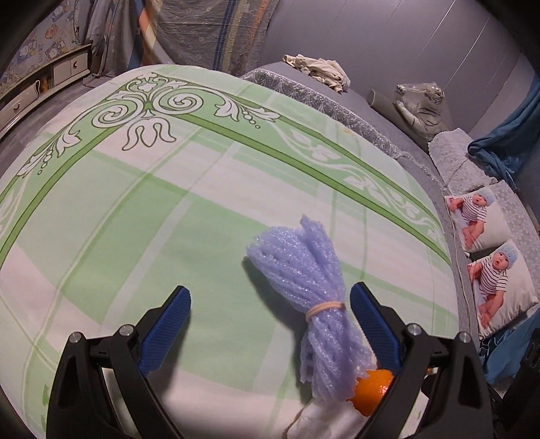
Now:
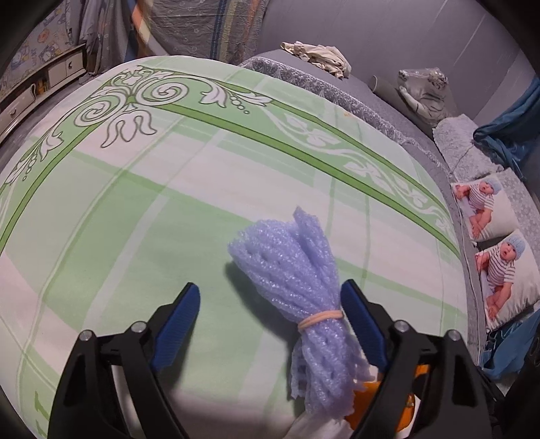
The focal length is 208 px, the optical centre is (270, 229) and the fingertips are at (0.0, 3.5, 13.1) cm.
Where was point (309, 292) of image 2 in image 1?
[313, 285]
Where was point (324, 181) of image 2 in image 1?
[326, 193]
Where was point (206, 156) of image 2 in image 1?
[223, 166]
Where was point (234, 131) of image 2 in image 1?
[247, 144]
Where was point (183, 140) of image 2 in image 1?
[201, 150]
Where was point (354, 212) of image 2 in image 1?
[353, 220]
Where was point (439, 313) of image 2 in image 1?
[430, 313]
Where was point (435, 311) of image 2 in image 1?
[427, 311]
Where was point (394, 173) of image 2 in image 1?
[389, 186]
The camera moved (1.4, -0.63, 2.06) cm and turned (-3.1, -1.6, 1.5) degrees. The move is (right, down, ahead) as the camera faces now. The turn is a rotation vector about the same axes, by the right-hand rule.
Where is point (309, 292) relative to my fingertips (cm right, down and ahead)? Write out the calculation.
Same point in image 1: (313, 285)
Lens distortion: small
Corrected for the turn = (313, 285) rotated by (3.1, 1.6, -1.5) degrees = (320, 272)
Parallax in y = 272 - 292 = -20 px
Pixels from centre = 272 - 229 = 43 px
Depth = (focal length * move down - pixels from centre * move ahead) / parallax = (208 * (-0.63) - 43 * 2.06) / (-20) = (-131.04 - 88.58) / (-20) = -219.62 / (-20) = 11.0 cm
Right of the camera = (x - centre x) * depth / focal length = (309 - 270) * 11.0 / 208 = 2.1 cm
Down from the camera = (y - centre y) * depth / focal length = (292 - 229) * 11.0 / 208 = 3.3 cm
From the fingertips = (right, down, depth) - fingertips = (2.1, 3.3, 11.0) - (0.0, 3.5, 13.1) = (2.1, -0.2, -2.1) cm
Between the fingers? maybe
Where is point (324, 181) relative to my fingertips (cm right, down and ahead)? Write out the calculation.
Same point in image 1: (326, 193)
Lens distortion: small
Corrected for the turn = (326, 193) rotated by (3.1, 1.6, -1.5) degrees = (332, 179)
Parallax in x = 332 - 324 = 8 px, too small to triangulate
Depth: about 19.7 cm
Right of the camera: about 5.3 cm
Down from the camera: about -4.7 cm
From the fingertips = (right, down, depth) - fingertips = (5.3, -4.7, 19.7) - (0.0, 3.5, 13.1) = (5.3, -8.2, 6.6) cm
Between the fingers? no
